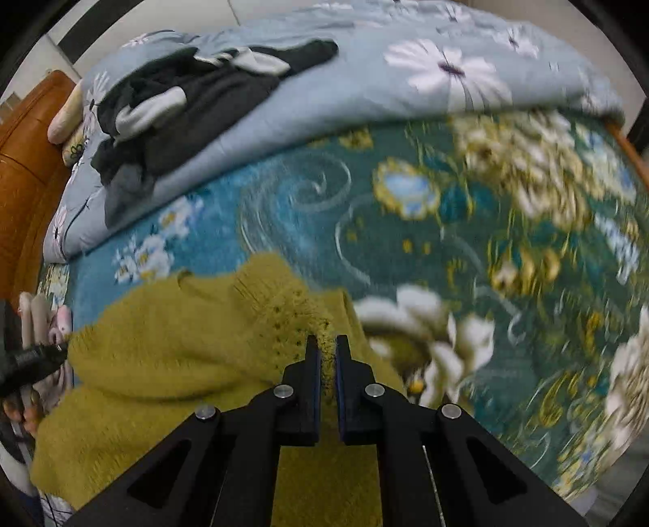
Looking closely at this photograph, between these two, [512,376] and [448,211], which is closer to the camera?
[512,376]

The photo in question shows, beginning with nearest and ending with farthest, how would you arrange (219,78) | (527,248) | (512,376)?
(512,376) → (527,248) → (219,78)

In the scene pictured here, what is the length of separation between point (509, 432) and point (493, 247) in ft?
0.574

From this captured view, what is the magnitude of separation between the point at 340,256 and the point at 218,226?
0.157 meters

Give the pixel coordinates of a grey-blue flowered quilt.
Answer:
(406, 89)

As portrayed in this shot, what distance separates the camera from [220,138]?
11.29 inches

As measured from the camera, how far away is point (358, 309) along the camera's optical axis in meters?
0.209

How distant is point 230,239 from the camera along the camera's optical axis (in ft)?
0.879

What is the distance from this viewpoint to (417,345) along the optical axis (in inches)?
7.34

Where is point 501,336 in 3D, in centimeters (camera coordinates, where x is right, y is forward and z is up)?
(15.3, 17.0, -5.1)

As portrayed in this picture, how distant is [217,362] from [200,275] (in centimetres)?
14.3

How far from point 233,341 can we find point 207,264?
14.3 centimetres

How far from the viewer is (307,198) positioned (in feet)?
0.853

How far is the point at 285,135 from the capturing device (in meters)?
0.287

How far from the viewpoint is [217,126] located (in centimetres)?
28.4

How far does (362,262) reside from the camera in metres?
0.222

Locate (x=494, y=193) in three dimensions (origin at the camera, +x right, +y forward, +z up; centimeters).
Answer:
(18.5, 21.2, 9.0)

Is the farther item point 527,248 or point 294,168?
point 294,168

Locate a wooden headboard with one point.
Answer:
(24,170)
